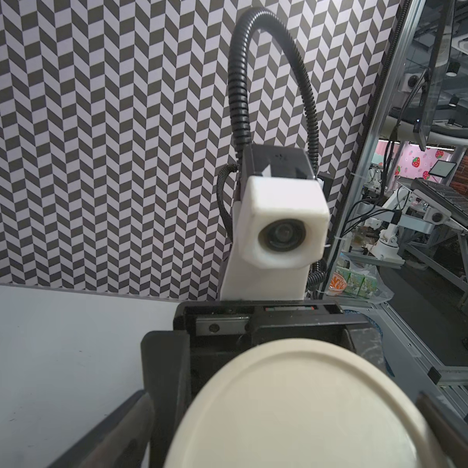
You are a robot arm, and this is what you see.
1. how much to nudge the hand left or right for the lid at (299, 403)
right: 0.010m
